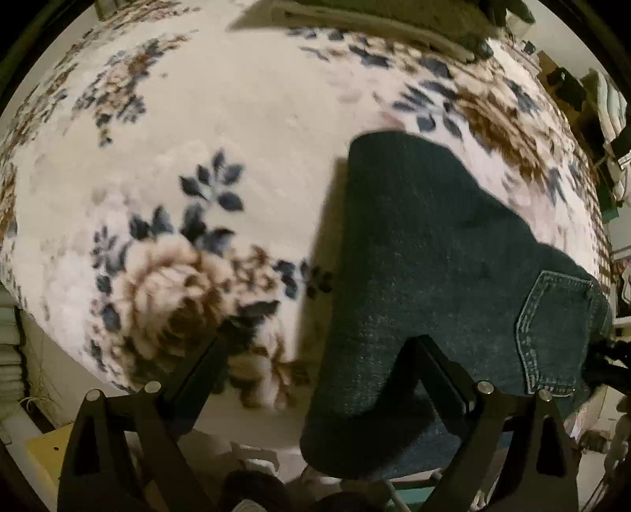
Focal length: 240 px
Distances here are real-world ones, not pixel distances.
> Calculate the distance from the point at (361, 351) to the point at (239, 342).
9.3 centimetres.
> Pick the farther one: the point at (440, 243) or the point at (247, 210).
The point at (247, 210).
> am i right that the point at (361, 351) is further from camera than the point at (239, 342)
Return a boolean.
False
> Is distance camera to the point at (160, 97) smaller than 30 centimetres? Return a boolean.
True
